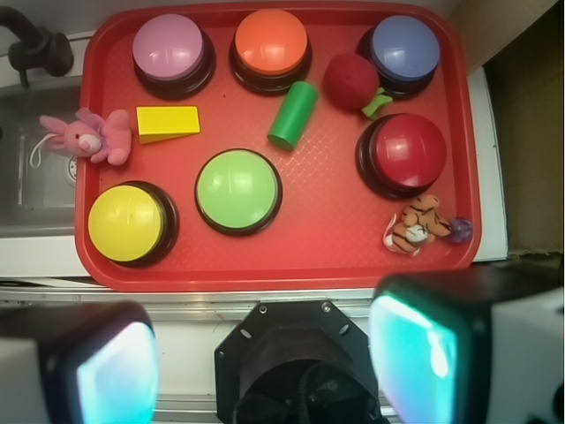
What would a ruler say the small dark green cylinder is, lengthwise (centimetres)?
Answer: approximately 6.6 cm
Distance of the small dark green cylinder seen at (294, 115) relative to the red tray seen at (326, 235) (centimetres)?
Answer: approximately 12.2 cm
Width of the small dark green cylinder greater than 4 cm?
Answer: no
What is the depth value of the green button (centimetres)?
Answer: approximately 26.5 cm
